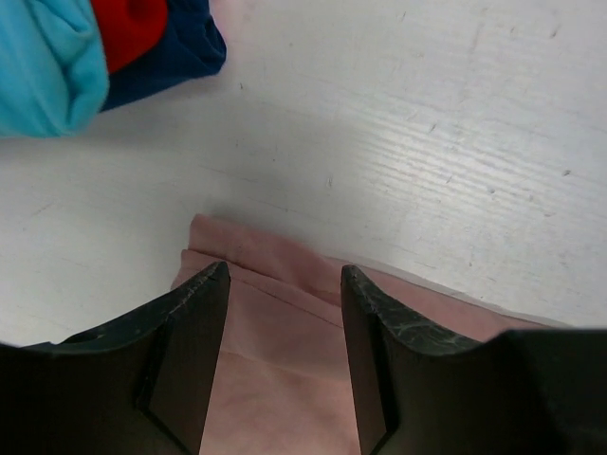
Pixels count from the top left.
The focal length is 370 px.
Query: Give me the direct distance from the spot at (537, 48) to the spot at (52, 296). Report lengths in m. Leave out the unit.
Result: 0.289
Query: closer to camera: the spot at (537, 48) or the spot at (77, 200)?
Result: spot at (537, 48)
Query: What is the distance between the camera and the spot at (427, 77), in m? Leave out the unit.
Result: 0.175
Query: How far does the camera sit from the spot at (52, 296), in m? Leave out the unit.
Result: 0.222
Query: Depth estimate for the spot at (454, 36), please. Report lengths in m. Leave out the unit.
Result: 0.171
